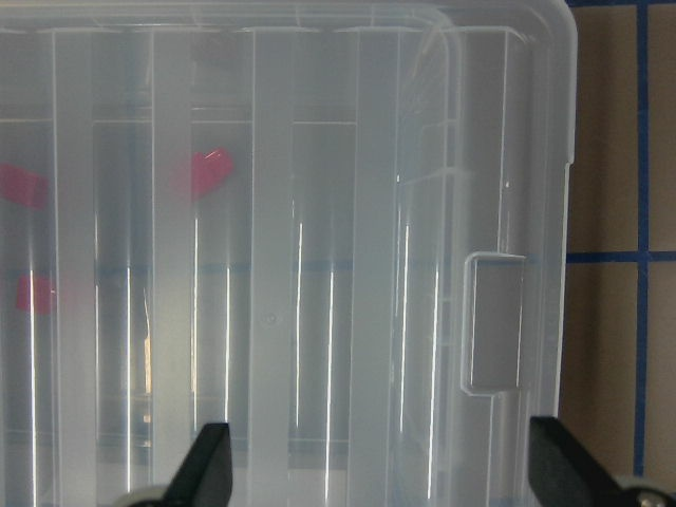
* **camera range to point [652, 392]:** 470 mm
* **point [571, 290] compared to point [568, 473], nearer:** point [568, 473]
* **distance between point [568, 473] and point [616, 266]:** 401 mm
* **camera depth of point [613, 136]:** 457 mm
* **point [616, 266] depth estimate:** 464 mm
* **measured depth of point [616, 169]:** 458 mm
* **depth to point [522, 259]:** 285 mm
